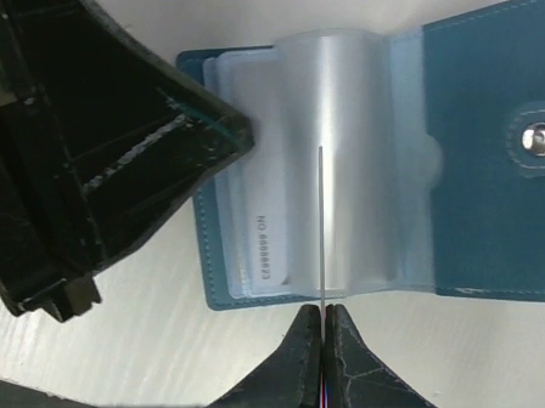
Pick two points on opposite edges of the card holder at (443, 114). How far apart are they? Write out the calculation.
Actual span: about 9.8 cm
Opposite edges: (401, 33), (431, 292)
Span in pixels = sqrt((431 - 401)^2 + (292 - 33)^2) = 261 px
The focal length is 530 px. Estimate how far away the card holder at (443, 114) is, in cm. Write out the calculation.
Distance from the camera = focal length * actual span / span in pixels = 530 * 9.8 / 261 = 19.9 cm
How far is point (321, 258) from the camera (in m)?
0.195
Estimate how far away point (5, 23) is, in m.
0.094
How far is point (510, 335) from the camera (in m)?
0.247
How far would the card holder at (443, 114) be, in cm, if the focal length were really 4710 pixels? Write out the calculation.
Distance from the camera = focal length * actual span / span in pixels = 4710 * 9.8 / 261 = 176.9 cm
